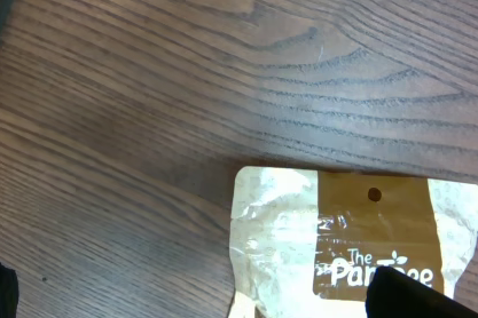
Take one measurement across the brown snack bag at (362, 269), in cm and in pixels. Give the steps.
Physical size ≈ 12.5 cm
Edge pixels: (231, 260), (459, 276)
Apparent size = sqrt((459 - 231)^2 + (276 - 260)^2) = 229 px
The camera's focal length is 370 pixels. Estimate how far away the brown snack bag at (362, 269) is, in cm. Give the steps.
Distance = focal length * physical size / apparent size = 370 * 12.5 / 229 = 20.2 cm
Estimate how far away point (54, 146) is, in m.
0.241
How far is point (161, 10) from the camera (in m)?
0.226
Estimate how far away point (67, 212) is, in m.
0.245
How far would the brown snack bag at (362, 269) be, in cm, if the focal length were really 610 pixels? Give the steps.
Distance = focal length * physical size / apparent size = 610 * 12.5 / 229 = 33.3 cm
